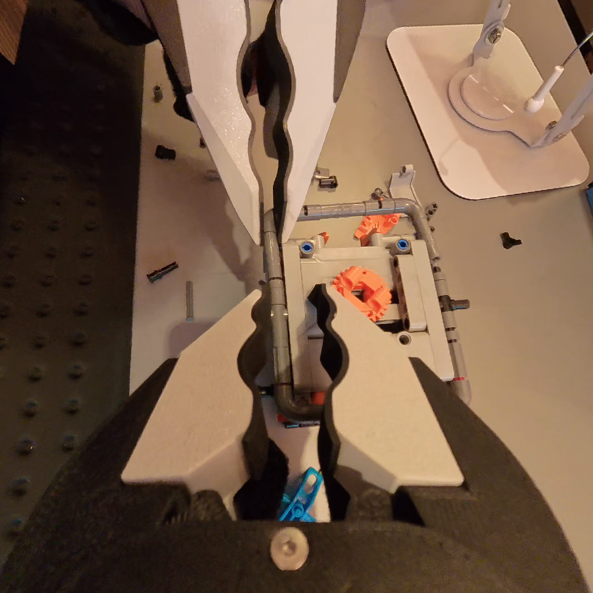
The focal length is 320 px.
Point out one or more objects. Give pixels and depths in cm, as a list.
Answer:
- orange gear (362, 291): 16.0 cm

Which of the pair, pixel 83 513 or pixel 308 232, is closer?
pixel 83 513

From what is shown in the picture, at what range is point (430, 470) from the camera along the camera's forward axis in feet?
0.20

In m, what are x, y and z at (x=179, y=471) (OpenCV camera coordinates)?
(-0.023, 0.035, 0.061)

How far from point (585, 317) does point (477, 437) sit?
1.001 ft

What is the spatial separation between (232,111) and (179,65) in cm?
2.3

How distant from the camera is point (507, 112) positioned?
35.2cm

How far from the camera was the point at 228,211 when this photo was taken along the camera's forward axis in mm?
282

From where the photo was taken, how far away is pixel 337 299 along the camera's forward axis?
122mm

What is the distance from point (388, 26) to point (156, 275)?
38.5 cm

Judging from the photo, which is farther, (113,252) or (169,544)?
(113,252)

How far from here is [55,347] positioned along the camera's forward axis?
20.5 cm

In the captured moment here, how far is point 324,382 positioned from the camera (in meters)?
0.14

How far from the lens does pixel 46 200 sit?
0.796 feet

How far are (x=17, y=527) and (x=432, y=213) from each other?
367mm

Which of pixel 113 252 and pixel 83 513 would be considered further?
pixel 113 252

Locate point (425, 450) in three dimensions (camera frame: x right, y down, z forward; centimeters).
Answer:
(2.7, 3.3, 6.6)

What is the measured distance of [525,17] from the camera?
43.2cm
